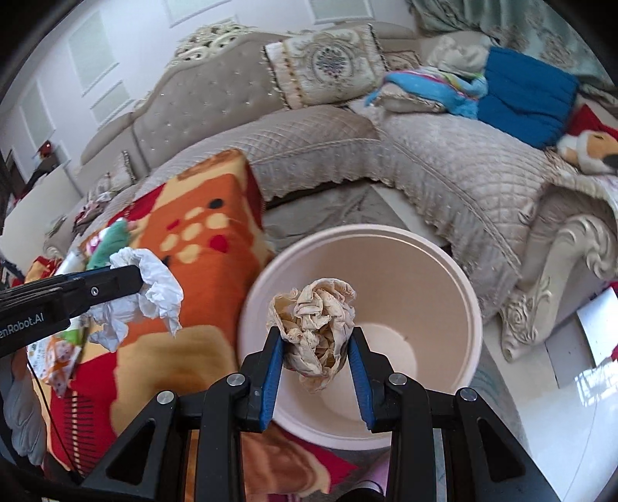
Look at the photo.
- range offset pixel (281,82) behind pixel (372,267): 71.7 cm.
- camera depth of pixel (154,285): 13.1 cm.
- real distance pixel (466,281) to pixel (186,191): 49.5 cm.
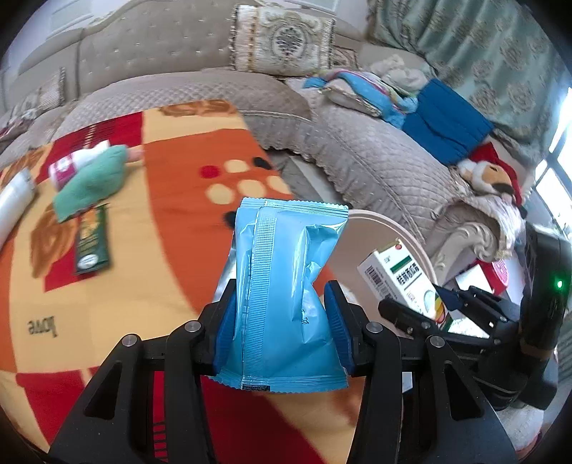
- range offset pixel (116,243) behind pixel (302,328): 8.9 cm.
- camera depth of pixel (429,264): 35.2 cm.
- real distance pixel (295,206) to pixel (370,261): 8.8 cm.
